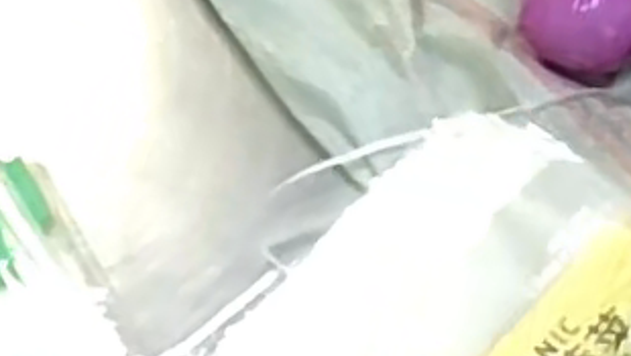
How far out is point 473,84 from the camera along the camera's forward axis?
0.711 meters

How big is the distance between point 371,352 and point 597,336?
11.5 centimetres

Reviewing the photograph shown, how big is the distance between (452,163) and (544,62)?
95mm

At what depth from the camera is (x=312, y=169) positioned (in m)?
0.697

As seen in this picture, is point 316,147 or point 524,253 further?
point 316,147

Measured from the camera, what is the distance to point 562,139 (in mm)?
690

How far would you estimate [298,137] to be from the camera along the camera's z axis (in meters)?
0.712

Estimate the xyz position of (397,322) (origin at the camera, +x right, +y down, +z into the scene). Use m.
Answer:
(0.043, 0.075, 0.628)

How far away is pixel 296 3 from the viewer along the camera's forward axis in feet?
2.341

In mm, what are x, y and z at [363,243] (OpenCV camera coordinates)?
(26, 35, 661)

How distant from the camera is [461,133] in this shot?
0.678 m

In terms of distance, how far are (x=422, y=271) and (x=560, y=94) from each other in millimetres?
140

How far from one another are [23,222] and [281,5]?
0.636 feet

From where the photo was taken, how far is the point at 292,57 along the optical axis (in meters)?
0.705

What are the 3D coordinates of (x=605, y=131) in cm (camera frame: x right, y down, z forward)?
(16.7, -2.7, 68.7)

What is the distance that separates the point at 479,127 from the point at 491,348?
135 mm

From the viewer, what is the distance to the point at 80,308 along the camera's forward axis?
0.682m

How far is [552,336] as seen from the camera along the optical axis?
59.7cm

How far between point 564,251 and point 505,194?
0.049m
